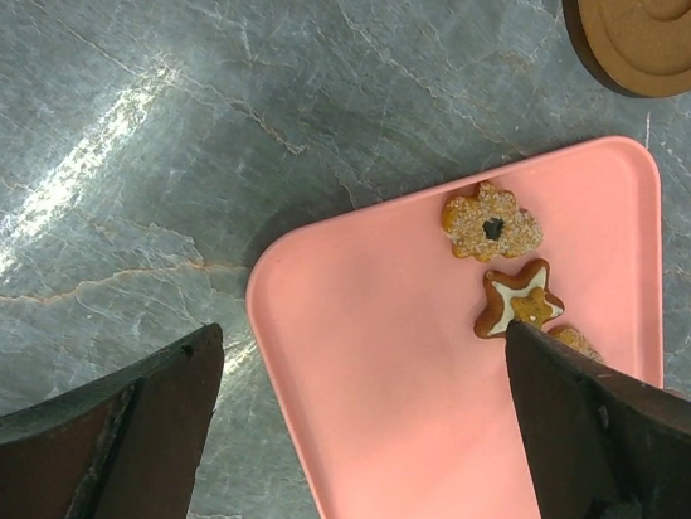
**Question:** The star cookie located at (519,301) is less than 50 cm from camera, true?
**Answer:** Yes.

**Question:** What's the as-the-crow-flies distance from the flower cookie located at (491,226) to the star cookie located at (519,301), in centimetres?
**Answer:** 4.4

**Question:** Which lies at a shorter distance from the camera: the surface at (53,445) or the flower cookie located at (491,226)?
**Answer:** surface at (53,445)

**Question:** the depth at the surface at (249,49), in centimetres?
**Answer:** 20.1

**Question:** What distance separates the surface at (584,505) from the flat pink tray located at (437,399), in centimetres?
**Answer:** 17.8

